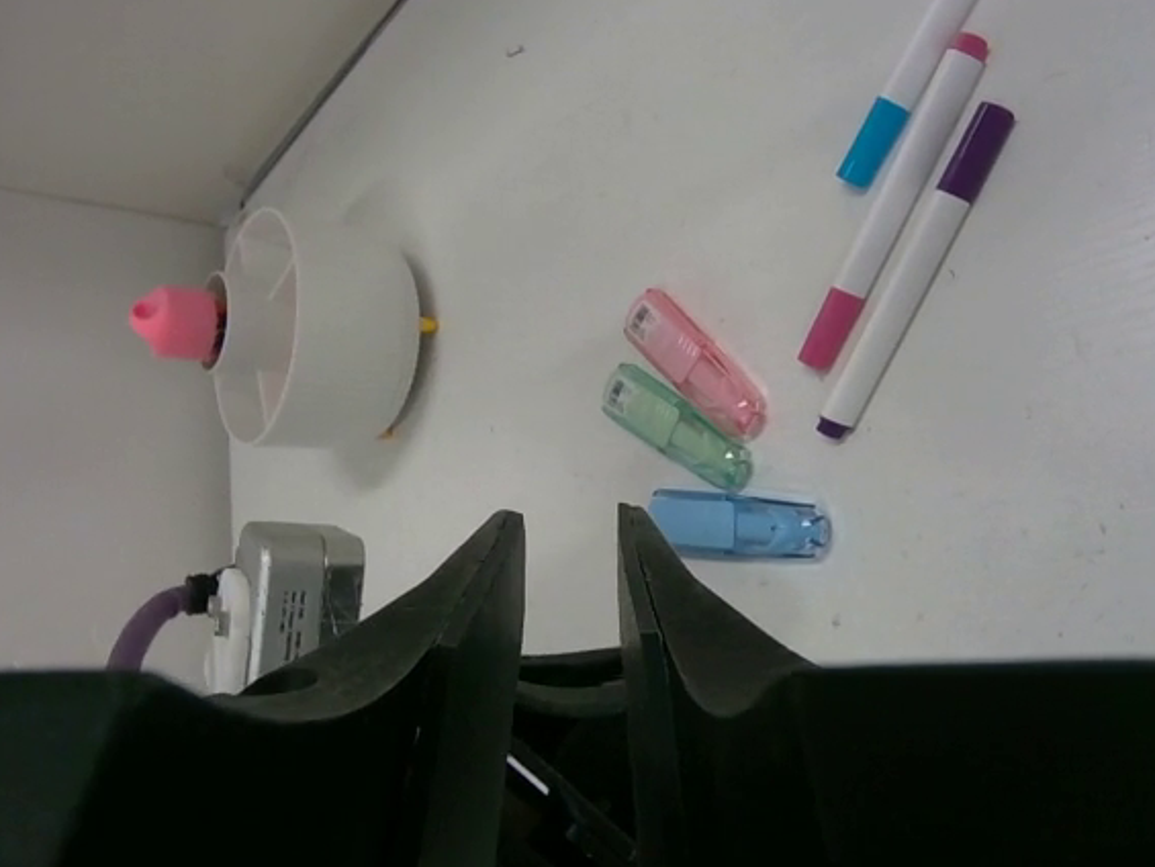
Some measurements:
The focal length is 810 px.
**I'm curious how wide the round white container at <315, 364> is. [millimeters]**
109 mm.

**Distance of the pink cap at <174, 317> relative to the purple cap at <974, 158>? [millimeters]**
411 mm.

